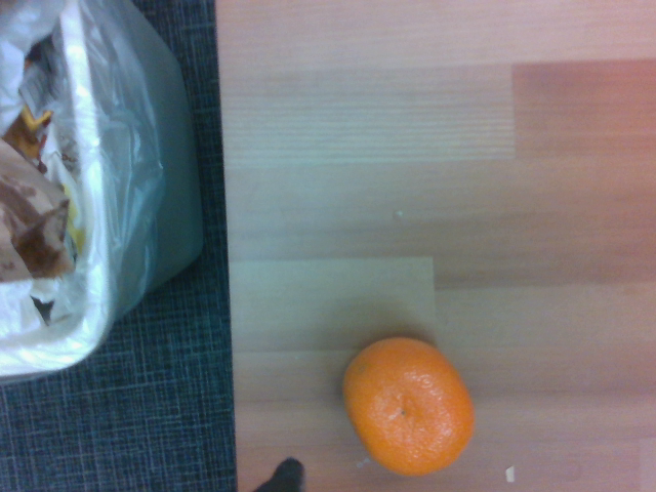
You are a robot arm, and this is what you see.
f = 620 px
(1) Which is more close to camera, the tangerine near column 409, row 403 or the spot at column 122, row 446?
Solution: tangerine near column 409, row 403
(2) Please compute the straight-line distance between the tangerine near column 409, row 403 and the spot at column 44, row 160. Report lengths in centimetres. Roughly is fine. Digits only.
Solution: 27
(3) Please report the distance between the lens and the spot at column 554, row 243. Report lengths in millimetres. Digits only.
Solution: 285
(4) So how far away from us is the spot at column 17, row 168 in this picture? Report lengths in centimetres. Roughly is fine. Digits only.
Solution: 37
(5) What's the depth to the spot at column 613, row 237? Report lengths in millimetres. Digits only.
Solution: 285
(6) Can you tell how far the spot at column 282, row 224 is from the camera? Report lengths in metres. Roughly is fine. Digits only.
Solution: 0.29
